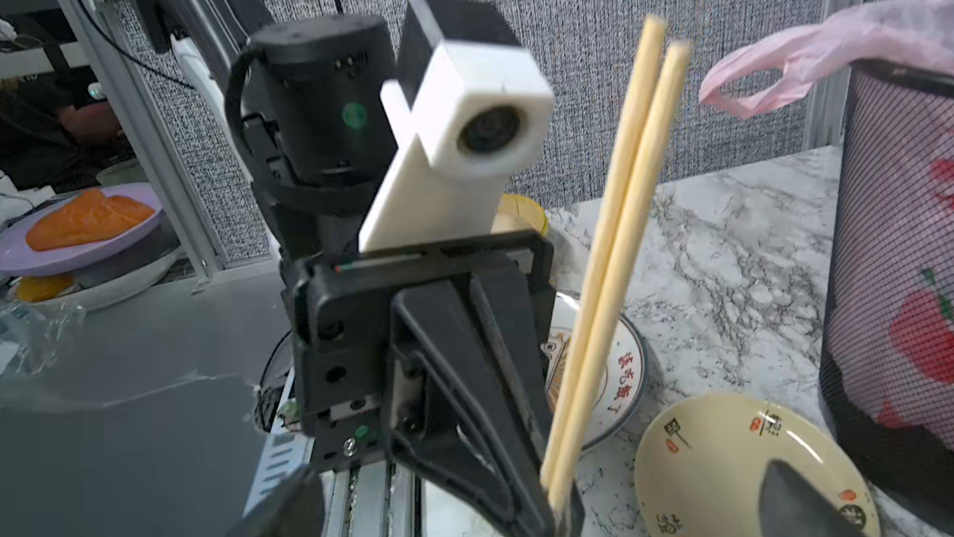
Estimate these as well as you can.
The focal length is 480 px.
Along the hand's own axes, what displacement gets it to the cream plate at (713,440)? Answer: Right: 5 in, then down: 9 in, then forward: 8 in
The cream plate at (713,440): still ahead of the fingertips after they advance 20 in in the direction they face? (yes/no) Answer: No
